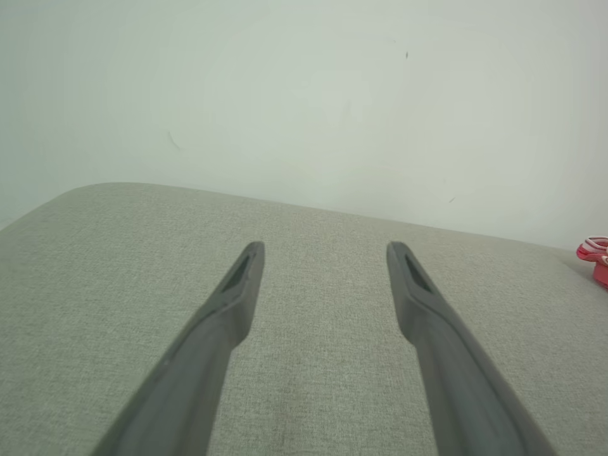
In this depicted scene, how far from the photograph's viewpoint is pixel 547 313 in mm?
310

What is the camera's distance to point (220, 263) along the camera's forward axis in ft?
1.001

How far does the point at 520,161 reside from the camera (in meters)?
0.581

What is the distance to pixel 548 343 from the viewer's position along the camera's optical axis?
0.893 feet

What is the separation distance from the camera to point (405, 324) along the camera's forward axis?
0.081 metres

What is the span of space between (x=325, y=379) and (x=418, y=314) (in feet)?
0.543

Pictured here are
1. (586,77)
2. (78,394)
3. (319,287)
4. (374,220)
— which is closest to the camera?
(78,394)

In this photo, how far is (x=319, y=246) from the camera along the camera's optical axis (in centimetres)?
35.6

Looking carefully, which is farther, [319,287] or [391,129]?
[391,129]

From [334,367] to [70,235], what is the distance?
29.3 centimetres

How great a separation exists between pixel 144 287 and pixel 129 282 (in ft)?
0.049

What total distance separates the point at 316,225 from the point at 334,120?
0.244m

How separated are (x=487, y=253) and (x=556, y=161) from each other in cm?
34.8

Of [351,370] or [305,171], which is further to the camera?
[305,171]

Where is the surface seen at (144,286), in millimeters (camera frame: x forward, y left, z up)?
(267, 136, -50)

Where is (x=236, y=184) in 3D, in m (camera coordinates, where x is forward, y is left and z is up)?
(0.610, 0.133, 0.086)

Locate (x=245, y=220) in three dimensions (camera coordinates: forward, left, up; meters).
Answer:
(0.387, 0.073, 0.010)

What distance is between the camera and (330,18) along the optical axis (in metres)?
0.472

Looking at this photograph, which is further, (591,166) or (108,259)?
(591,166)

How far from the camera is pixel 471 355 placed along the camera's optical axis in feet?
0.201

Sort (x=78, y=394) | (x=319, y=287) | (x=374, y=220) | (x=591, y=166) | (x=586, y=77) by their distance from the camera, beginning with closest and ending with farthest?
1. (x=78, y=394)
2. (x=319, y=287)
3. (x=374, y=220)
4. (x=586, y=77)
5. (x=591, y=166)

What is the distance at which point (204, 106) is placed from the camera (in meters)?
0.542

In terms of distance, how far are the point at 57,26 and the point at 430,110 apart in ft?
2.104
